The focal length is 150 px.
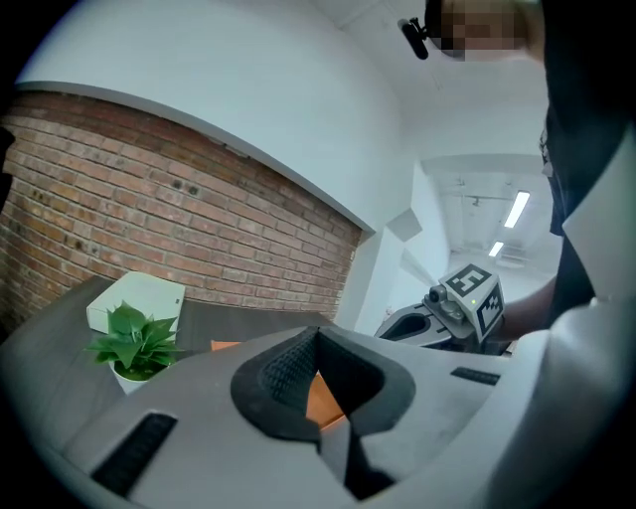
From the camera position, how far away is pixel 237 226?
0.634m

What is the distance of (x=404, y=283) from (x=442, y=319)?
88.46 inches

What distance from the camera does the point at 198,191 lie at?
50.3cm

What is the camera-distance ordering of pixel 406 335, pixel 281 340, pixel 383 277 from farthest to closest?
pixel 383 277
pixel 406 335
pixel 281 340

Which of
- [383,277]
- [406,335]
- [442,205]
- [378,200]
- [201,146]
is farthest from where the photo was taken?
[442,205]

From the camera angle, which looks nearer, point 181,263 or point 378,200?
point 181,263

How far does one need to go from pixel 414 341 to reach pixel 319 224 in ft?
2.749

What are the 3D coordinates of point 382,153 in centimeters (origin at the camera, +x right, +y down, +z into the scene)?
(48.8, -77.3, 97.9)

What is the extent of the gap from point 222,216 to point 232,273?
0.883 ft

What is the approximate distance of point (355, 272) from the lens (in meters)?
1.150

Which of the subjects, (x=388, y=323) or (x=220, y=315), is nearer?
(x=388, y=323)

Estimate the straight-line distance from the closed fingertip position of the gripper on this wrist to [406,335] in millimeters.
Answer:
142

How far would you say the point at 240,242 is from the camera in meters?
0.656

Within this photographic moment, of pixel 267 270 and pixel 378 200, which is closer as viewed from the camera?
pixel 267 270

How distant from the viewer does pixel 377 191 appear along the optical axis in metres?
1.006

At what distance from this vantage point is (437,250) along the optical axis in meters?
2.458

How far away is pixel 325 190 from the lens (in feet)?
2.415

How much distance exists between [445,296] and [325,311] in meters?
0.998

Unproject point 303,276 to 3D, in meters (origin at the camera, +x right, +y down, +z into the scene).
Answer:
(-0.093, 0.142, 0.916)

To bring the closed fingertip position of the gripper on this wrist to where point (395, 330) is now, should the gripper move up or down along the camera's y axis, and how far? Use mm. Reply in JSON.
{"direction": "down", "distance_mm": 61}

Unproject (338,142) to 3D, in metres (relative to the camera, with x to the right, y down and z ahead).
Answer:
(0.110, -0.624, 0.725)

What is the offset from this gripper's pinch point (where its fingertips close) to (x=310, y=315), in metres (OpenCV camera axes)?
(-0.059, 0.340, 0.802)

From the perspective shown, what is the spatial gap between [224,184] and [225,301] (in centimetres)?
54.5

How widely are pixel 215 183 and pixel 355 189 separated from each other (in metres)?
0.752

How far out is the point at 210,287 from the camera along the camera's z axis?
591mm

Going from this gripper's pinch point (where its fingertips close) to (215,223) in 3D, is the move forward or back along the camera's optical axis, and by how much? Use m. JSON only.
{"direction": "forward", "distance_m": 0.462}

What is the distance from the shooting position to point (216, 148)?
1.655ft
